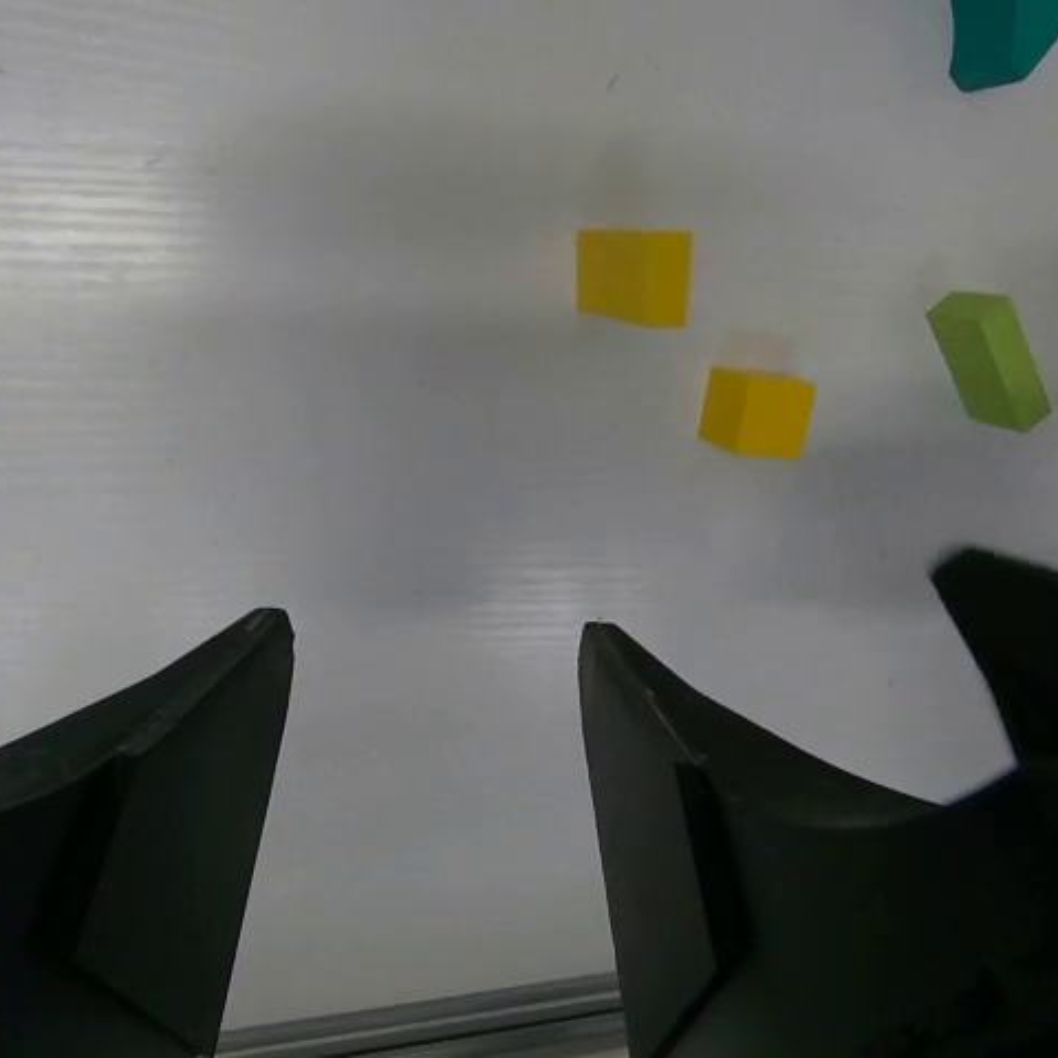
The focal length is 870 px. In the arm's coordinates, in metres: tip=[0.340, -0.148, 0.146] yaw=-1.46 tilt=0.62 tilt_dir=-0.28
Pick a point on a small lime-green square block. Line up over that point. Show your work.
Small lime-green square block: pixel (977, 329)
Where the gripper would land: (336, 462)
Gap right in the image ≈ 0.213 m
Gap up in the image ≈ 0.041 m
Image right, in the arm's axes = (cos(yaw), sin(yaw)) = (cos(-1.46), sin(-1.46)) = (0.111, -0.994)
Image up, in the arm's axes = (-sin(yaw), cos(yaw)) = (0.994, 0.111)
Move = gap right × image right + gap up × image up = 0.213 × (0.111, -0.994) + 0.041 × (0.994, 0.111) = (0.064, -0.207) m
Goal = tip + move = (0.340, -0.148) + (0.064, -0.207) = (0.404, -0.355) m
Length of the move = √(0.064² + (-0.207)²) = 0.217 m
Lined up before the move (within 0.02 m)? 0.217 ≥ 0.02, so no
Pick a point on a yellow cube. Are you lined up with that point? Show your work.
Yellow cube: pixel (757, 417)
Where the gripper would land: (336, 462)
Gap right in the image ≈ 0.131 m
Gap up in the image ≈ 0.014 m
Image right, in the arm's axes = (cos(yaw), sin(yaw)) = (cos(-1.46), sin(-1.46)) = (0.111, -0.994)
Image up, in the arm's axes = (-sin(yaw), cos(yaw)) = (0.994, 0.111)
Move = gap right × image right + gap up × image up = 0.131 × (0.111, -0.994) + 0.014 × (0.994, 0.111) = (0.028, -0.129) m
Goal = tip + move = (0.340, -0.148) + (0.028, -0.129) = (0.368, -0.277) m
Length of the move = √(0.028² + (-0.129)²) = 0.132 m
Lined up (within 0.02 m)? 0.132 ≥ 0.02, so no
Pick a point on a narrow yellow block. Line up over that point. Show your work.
Narrow yellow block: pixel (633, 274)
Where the gripper would land: (336, 462)
Gap right in the image ≈ 0.078 m
Gap up in the image ≈ 0.058 m
Image right, in the arm's axes = (cos(yaw), sin(yaw)) = (cos(-1.46), sin(-1.46)) = (0.111, -0.994)
Image up, in the arm's axes = (-sin(yaw), cos(yaw)) = (0.994, 0.111)
Move = gap right × image right + gap up × image up = 0.078 × (0.111, -0.994) + 0.058 × (0.994, 0.111) = (0.066, -0.071) m
Goal = tip + move = (0.340, -0.148) + (0.066, -0.071) = (0.406, -0.219) m
Length of the move = √(0.066² + (-0.071)²) = 0.097 m
Lined up before the move (within 0.02 m)? 0.097 ≥ 0.02, so no
